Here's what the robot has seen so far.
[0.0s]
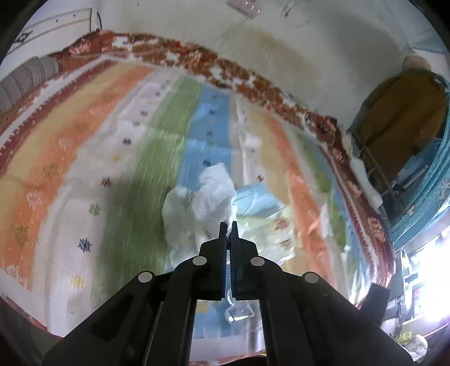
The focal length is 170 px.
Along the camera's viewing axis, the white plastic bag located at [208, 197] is 0.154 m out.
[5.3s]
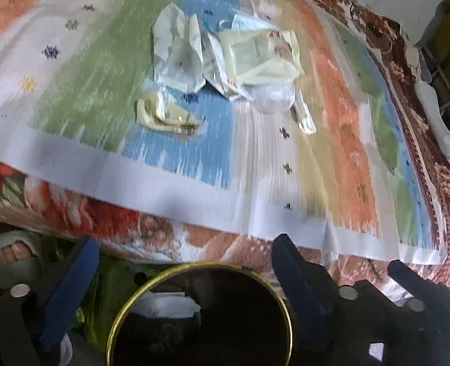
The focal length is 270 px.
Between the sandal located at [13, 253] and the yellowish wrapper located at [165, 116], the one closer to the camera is the yellowish wrapper.
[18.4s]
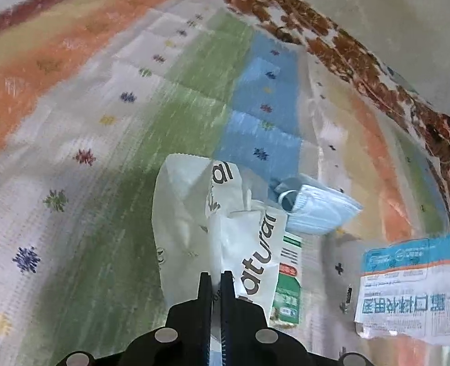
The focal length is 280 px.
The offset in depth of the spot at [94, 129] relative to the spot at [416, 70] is -0.612 m.
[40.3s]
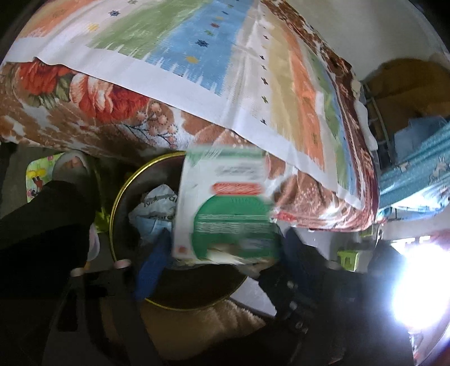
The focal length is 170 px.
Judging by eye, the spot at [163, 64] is 0.174 m from the camera.
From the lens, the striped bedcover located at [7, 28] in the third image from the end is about 0.214 m away.
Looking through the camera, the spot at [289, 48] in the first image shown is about 0.734 m away.
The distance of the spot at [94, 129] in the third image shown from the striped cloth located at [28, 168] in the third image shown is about 0.083 m.
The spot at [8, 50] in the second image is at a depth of 0.208 m.
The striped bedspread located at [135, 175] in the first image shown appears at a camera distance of 0.282 m.
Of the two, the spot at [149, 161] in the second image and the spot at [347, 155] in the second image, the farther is the spot at [347, 155] in the second image.
